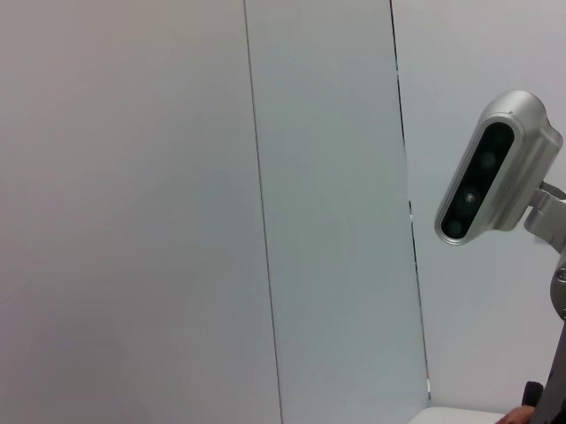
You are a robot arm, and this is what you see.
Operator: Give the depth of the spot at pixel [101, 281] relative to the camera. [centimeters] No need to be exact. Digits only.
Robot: 38
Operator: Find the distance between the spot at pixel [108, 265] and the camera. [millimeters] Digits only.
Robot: 384
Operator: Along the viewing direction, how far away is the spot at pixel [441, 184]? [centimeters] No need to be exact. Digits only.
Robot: 87
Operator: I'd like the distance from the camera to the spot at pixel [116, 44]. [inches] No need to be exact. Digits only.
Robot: 16
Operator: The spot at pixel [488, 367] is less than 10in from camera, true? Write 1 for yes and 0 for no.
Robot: 0
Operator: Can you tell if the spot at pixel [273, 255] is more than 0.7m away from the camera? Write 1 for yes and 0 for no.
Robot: 0
